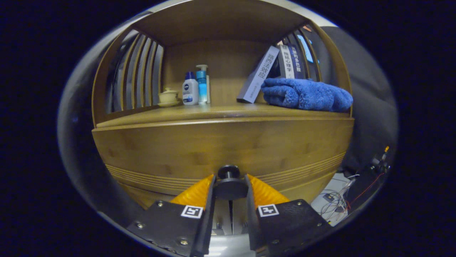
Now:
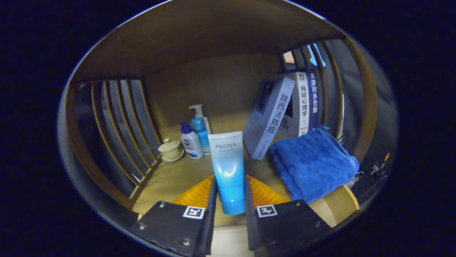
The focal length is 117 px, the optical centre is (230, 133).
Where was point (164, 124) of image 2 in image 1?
[170, 80]
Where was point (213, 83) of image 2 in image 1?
[219, 54]
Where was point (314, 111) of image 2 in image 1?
[298, 70]
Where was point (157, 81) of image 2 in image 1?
[173, 49]
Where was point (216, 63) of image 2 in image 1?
[224, 41]
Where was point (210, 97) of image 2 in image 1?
[214, 63]
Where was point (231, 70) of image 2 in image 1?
[235, 47]
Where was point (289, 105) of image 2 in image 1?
[278, 68]
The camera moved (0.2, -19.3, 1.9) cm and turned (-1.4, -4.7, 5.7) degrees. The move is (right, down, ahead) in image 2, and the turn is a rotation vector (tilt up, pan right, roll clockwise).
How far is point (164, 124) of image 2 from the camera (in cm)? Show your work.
Same point in image 1: (170, 80)
Lens distortion: too large to triangulate
Depth by eye ≈ 40.0 cm
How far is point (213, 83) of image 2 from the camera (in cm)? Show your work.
Same point in image 1: (219, 54)
Lens distortion: too large to triangulate
Depth by eye ≈ 35.8 cm
